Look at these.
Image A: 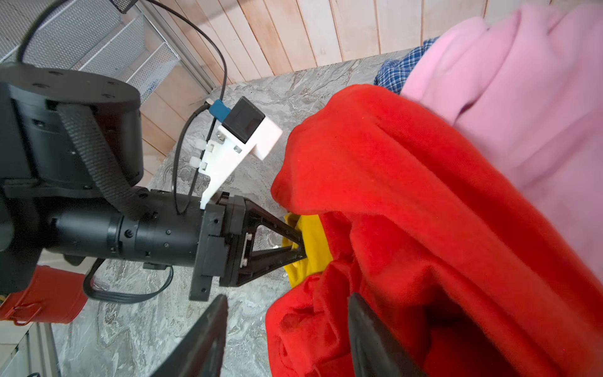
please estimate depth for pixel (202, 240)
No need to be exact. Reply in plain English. Roughly 0.14 m.
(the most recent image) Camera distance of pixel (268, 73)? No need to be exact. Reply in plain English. 0.57 m, roughly.
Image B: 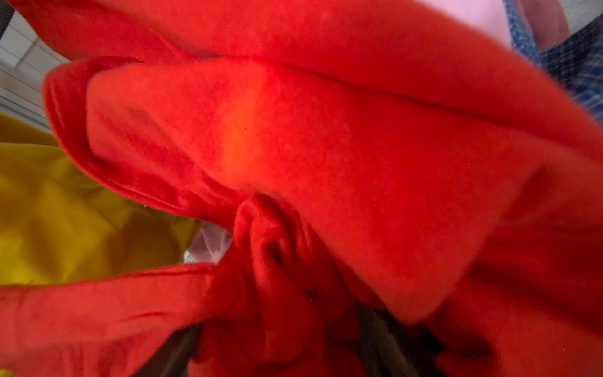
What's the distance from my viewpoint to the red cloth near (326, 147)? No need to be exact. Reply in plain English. Approximately 0.06 m.
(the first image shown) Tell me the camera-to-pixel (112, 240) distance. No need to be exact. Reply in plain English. About 0.14 m.
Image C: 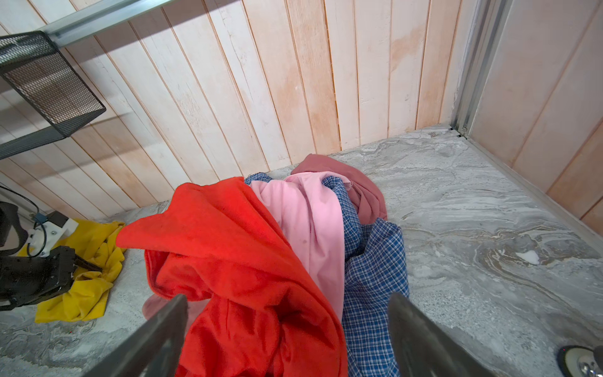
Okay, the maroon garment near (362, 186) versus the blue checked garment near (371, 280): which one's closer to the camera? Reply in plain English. I'd say the blue checked garment.
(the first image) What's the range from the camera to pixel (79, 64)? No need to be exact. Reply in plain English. It's roughly 0.46 m from the lens.
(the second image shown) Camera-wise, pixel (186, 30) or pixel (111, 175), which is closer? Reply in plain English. Pixel (186, 30) is the nearer one.
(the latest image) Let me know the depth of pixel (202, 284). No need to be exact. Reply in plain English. About 0.23 m from the camera.
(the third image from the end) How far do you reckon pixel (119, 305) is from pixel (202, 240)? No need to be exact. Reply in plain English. Around 0.40 m.
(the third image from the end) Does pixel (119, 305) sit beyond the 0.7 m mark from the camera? no
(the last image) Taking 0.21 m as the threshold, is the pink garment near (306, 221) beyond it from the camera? yes
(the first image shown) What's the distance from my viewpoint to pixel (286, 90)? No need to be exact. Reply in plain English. 0.49 m or so.
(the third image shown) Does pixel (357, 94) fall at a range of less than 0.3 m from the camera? no
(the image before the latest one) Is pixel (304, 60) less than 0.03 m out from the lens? no
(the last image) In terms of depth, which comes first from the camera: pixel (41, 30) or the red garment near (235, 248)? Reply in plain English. The red garment near (235, 248) is closest.
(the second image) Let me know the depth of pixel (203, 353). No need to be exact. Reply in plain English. 0.07 m.
